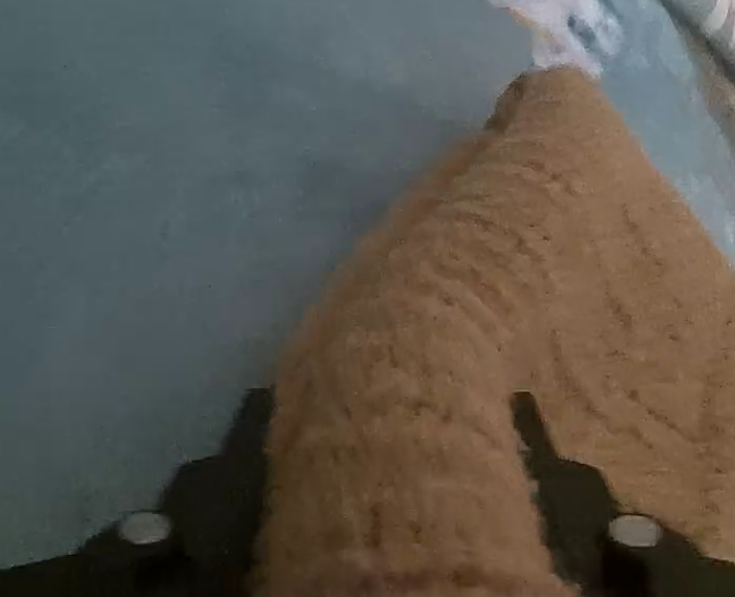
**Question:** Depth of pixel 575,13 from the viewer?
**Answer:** Estimated at 376 mm.

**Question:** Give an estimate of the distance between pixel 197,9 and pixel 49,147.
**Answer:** About 72 mm, straight-line.

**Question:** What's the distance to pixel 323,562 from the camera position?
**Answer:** Depth: 76 mm.

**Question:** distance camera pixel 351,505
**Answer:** About 83 mm.

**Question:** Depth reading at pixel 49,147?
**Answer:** I'd say 133 mm.

